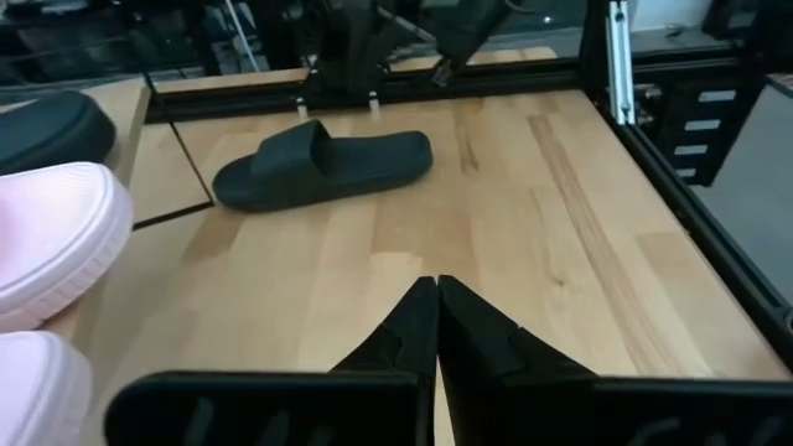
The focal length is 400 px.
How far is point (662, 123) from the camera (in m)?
0.589
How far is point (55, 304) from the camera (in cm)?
14.8
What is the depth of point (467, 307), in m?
0.084
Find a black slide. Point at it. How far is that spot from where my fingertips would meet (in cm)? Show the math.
Where the fingertips would meet: pixel (437, 297), depth: about 11.0 cm
Black slide: pixel (310, 167), depth: about 40.1 cm
Ahead = object depth - fingertip depth = 40.1 - 11.0 = 29.1 cm
Right of the fingertips: about -10.0 cm
Down from the fingertips: about -7.8 cm
Total distance = sqrt(ahead^2 + right^2 + down^2) = sqrt(29.1^2 + (-10.0)^2 + (-7.8)^2) = 31.7 cm
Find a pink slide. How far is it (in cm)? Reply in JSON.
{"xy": [65, 202], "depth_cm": 16.9}
